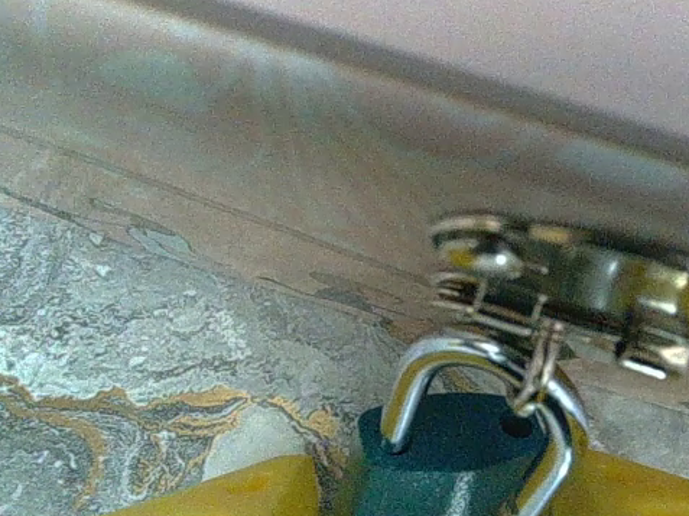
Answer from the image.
left/right distance from the fingertips to the shiny metal hasp at (603,281) -> 0.5 inches right
Straight-line distance, gripper fingertips to the small teal metal padlock at (438,479)? -> 1.1 inches
how much up/down does the arm need to go, in the gripper's frame, to face the shiny metal hasp at (603,281) straight on -> 2.0 inches up
